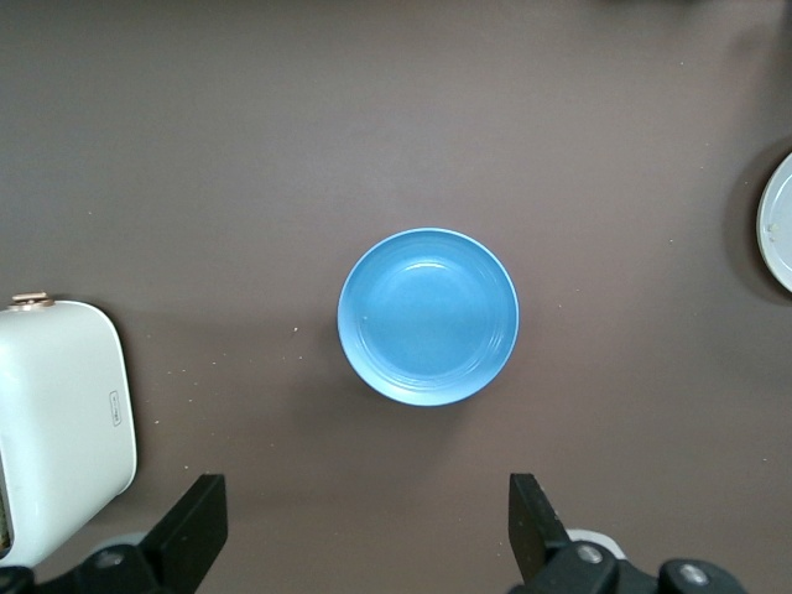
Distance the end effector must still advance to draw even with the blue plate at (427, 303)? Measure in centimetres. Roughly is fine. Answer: 38 centimetres
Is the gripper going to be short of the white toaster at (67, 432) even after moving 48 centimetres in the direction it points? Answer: no
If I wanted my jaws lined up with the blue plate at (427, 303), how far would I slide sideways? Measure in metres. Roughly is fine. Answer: right: 0.04 metres
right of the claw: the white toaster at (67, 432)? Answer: no
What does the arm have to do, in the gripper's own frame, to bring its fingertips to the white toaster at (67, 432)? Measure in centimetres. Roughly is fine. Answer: left: 30 centimetres, down: 8 centimetres and forward: 26 centimetres
